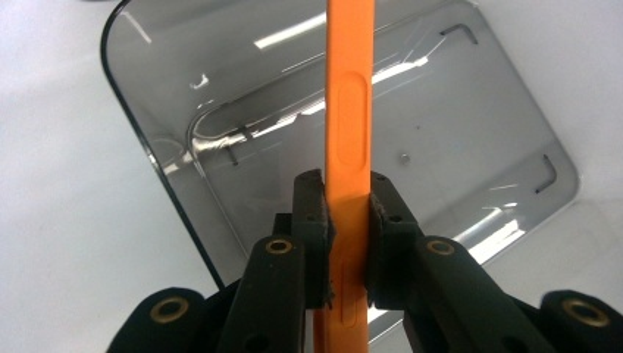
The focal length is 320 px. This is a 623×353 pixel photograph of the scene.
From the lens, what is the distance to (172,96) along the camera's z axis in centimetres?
18.7

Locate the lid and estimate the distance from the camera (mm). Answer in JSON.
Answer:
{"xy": [438, 127], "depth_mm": 211}

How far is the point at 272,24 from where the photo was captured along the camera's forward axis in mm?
202

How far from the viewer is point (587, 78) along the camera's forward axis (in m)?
0.238

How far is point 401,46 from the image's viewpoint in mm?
215

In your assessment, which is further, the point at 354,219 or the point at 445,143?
the point at 445,143

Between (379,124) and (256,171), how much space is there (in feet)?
0.275

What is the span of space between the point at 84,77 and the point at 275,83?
0.109m

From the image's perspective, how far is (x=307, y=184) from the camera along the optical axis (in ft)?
0.329

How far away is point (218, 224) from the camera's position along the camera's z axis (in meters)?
0.182

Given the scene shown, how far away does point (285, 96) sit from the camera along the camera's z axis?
0.648 ft

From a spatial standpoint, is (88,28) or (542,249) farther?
(542,249)

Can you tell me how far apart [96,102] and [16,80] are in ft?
0.138

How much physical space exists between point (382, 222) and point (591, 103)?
255mm

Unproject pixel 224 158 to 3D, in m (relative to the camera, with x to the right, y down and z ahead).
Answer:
(-0.051, -0.011, 0.187)

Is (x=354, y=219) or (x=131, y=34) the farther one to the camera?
(x=131, y=34)

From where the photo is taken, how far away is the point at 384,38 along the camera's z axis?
21.4cm

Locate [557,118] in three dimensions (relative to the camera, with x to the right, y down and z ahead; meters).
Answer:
(0.178, -0.042, 0.229)

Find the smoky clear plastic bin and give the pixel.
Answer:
(412, 163)
